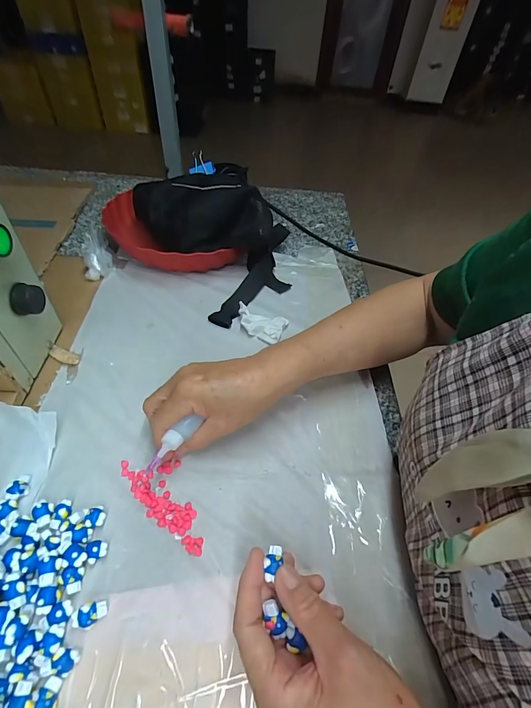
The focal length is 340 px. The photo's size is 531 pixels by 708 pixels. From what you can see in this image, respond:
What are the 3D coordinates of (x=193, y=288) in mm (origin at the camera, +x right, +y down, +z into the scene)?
(-105, -95, 499)

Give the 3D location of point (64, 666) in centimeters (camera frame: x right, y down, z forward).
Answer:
(-13.0, 20.3, 22.3)

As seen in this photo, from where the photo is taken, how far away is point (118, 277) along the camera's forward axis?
508 mm

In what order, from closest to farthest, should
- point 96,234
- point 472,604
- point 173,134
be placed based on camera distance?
point 472,604, point 96,234, point 173,134

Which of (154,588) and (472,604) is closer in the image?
(472,604)

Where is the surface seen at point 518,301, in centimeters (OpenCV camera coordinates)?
(16.7, -3.5, 22.6)

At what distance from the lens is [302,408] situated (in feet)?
1.225

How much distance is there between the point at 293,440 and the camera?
34.9 centimetres

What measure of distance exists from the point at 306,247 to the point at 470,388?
441 millimetres

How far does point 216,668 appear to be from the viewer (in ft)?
0.755

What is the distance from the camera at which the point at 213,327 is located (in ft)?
1.465

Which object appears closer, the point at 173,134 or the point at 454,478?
the point at 454,478

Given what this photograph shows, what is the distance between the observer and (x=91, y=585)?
0.257 meters

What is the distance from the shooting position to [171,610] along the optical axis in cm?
25.1

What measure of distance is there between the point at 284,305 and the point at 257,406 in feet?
0.705

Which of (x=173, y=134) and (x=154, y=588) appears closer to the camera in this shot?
(x=154, y=588)

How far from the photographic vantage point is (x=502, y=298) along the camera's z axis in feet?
0.770

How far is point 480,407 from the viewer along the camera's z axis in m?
0.219

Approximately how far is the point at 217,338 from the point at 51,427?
0.203 m

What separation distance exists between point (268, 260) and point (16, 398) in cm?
37.1

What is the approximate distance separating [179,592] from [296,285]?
1.325 ft

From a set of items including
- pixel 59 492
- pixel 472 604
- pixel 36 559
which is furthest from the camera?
pixel 59 492

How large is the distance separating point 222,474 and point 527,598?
229 mm
